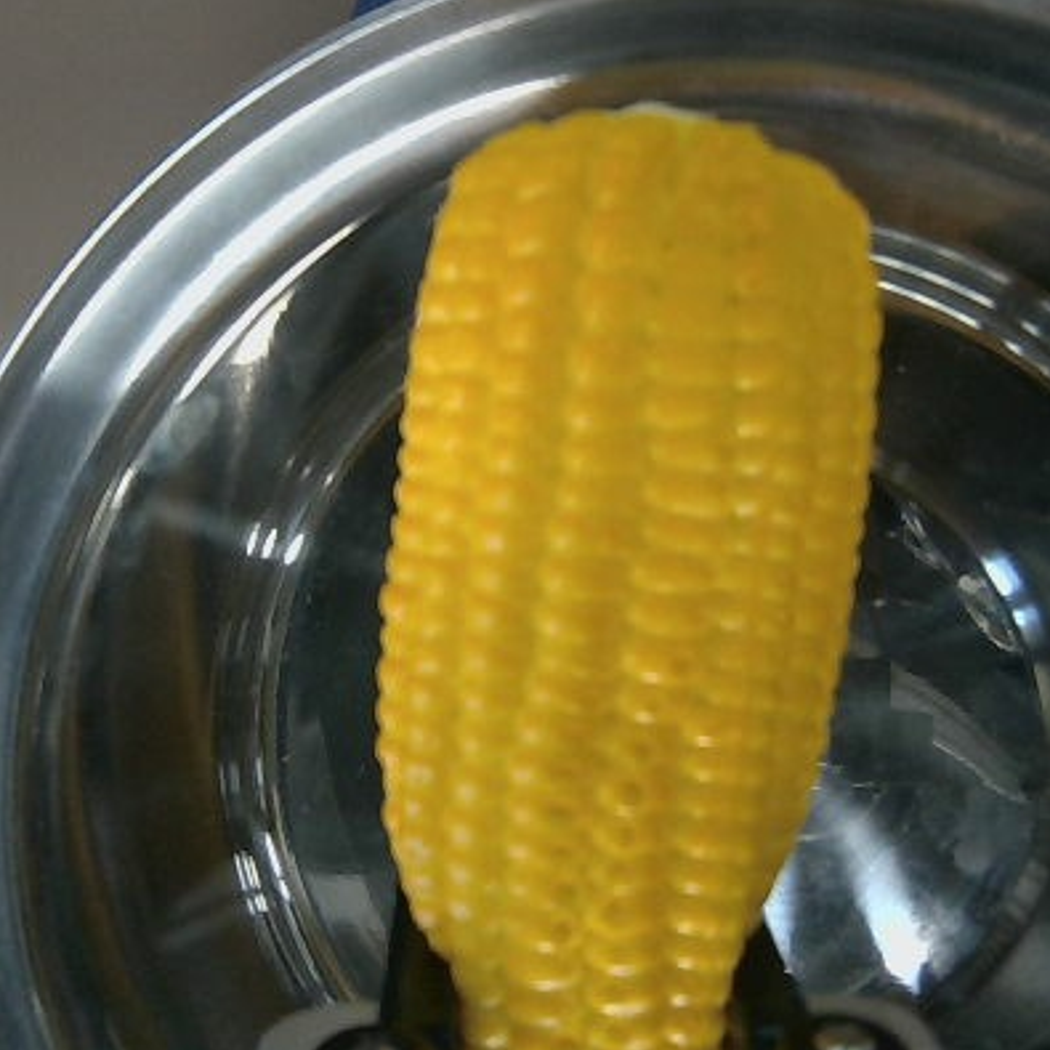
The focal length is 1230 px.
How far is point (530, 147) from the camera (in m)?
0.138
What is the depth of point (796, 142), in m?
0.182
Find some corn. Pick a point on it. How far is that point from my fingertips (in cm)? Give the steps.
Where the fingertips would meet: at (567, 947), depth ≈ 16.0 cm
Corn: at (639, 416), depth ≈ 13.0 cm
Ahead = object depth − fingertip depth = 13.0 − 16.0 = -3.0 cm
Right of the fingertips ≈ 0.5 cm
Down from the fingertips ≈ -6.7 cm
Total distance = √(ahead² + right² + down²) = √((-3.0)² + 0.5² + (-6.7)²) = 7.4 cm
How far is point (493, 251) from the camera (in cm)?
13.5
